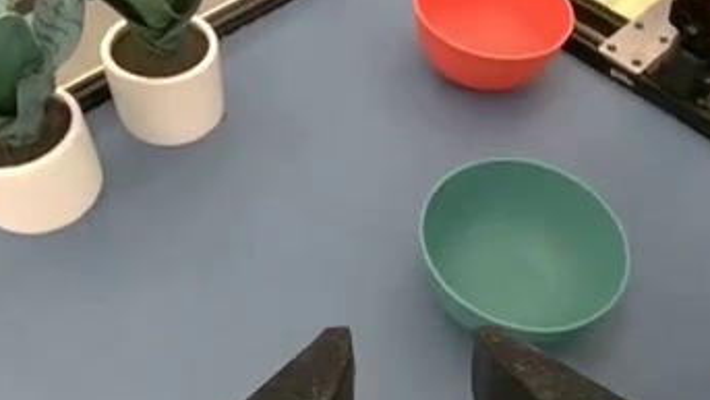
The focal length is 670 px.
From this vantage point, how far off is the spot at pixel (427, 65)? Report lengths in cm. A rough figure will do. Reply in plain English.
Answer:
In this image, the depth of the spot at pixel (427, 65) is roughly 69 cm.
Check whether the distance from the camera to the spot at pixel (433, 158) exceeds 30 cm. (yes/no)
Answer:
yes
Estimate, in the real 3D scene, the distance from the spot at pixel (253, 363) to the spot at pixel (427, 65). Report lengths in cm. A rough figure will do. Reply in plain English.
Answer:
The distance separating the spot at pixel (253, 363) and the spot at pixel (427, 65) is roughly 37 cm.
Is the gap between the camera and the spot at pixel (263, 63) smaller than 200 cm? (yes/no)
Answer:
yes
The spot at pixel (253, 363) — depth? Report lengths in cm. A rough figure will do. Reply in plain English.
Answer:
Along the camera's viewing axis, the spot at pixel (253, 363) is 47 cm out.
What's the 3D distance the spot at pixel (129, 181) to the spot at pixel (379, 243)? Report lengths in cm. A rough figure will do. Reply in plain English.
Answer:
The actual distance between the spot at pixel (129, 181) and the spot at pixel (379, 243) is close to 22 cm.
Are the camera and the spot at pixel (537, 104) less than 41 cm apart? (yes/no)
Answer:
no
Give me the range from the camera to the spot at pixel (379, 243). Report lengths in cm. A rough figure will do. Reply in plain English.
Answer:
The camera's distance to the spot at pixel (379, 243) comes out to 55 cm.
